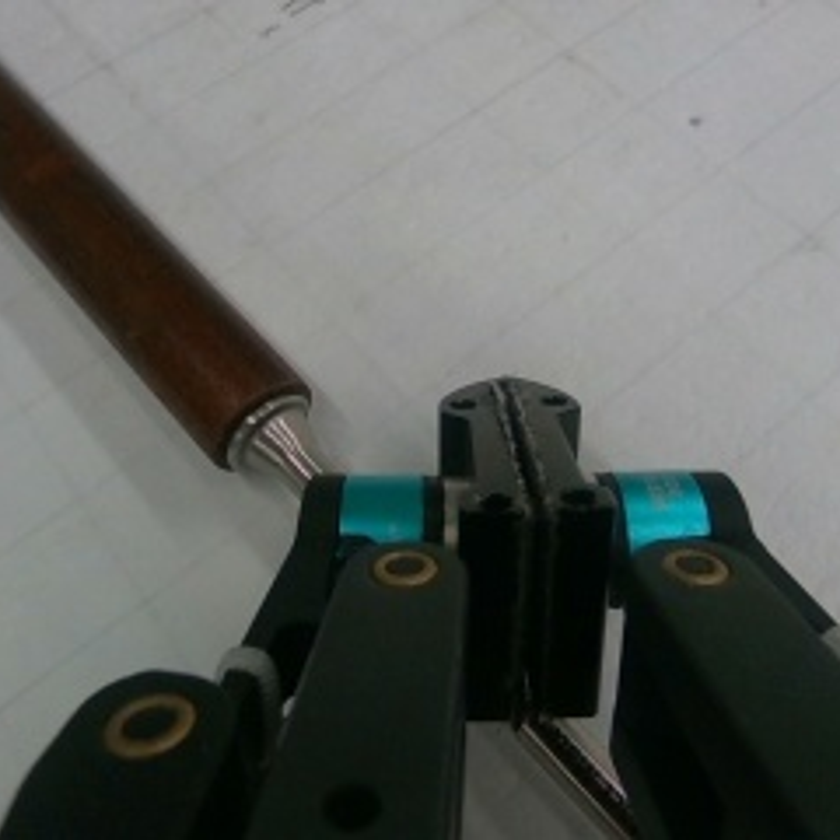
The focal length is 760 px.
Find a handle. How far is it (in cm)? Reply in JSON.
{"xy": [204, 358], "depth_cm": 11.1}
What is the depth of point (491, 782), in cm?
8.3
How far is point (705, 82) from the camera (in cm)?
14.0
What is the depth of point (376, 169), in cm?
13.5
